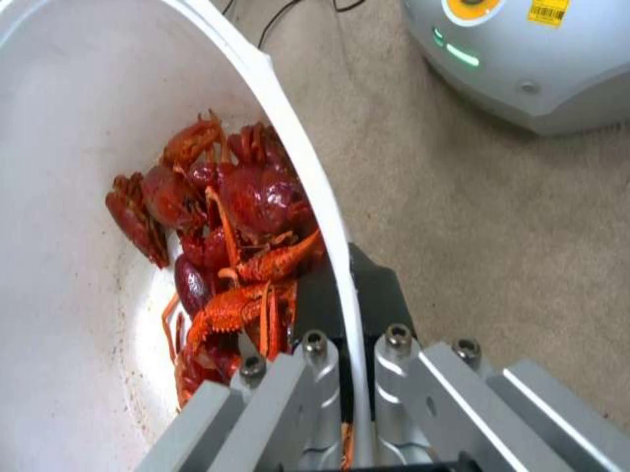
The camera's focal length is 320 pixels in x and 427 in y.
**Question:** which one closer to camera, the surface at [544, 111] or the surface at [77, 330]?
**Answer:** Of the surface at [544, 111] and the surface at [77, 330], the camera is closer to the surface at [77, 330].

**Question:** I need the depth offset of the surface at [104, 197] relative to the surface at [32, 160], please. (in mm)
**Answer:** The depth gap between the surface at [32, 160] and the farther surface at [104, 197] is 26 mm.

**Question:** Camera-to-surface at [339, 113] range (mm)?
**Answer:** From the viewpoint of this photo, the surface at [339, 113] is 863 mm away.

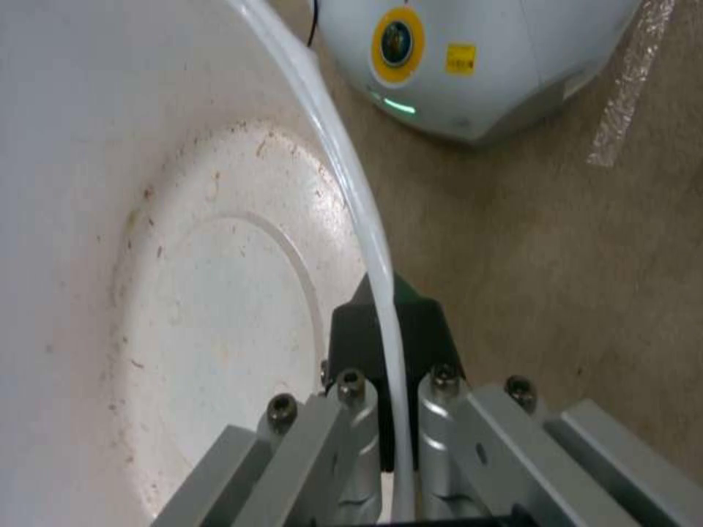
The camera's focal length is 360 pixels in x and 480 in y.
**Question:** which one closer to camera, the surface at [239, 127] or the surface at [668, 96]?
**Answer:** Of the surface at [239, 127] and the surface at [668, 96], the camera is closer to the surface at [239, 127].

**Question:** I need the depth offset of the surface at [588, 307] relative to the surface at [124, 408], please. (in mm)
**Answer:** The depth gap between the surface at [124, 408] and the farther surface at [588, 307] is 472 mm.

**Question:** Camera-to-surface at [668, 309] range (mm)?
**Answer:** From the viewpoint of this photo, the surface at [668, 309] is 637 mm away.

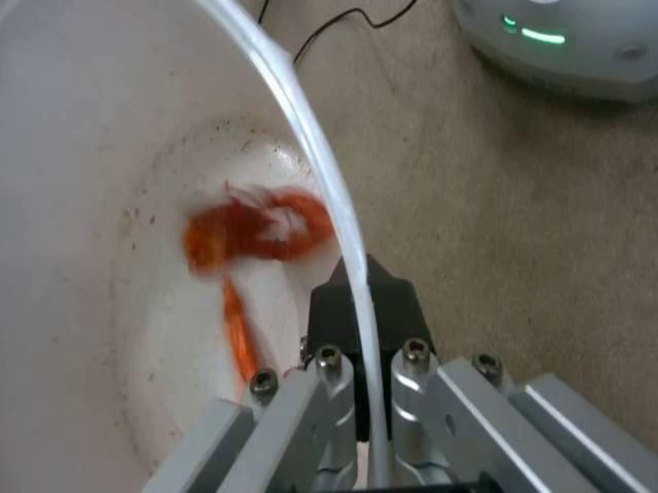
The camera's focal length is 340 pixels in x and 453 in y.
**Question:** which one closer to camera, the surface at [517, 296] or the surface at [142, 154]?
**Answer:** Of the surface at [517, 296] and the surface at [142, 154], the camera is closer to the surface at [142, 154].

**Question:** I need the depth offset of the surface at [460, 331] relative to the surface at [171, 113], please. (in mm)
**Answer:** The depth gap between the surface at [171, 113] and the farther surface at [460, 331] is 526 mm.

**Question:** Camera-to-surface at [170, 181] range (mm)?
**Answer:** From the viewpoint of this photo, the surface at [170, 181] is 203 mm away.

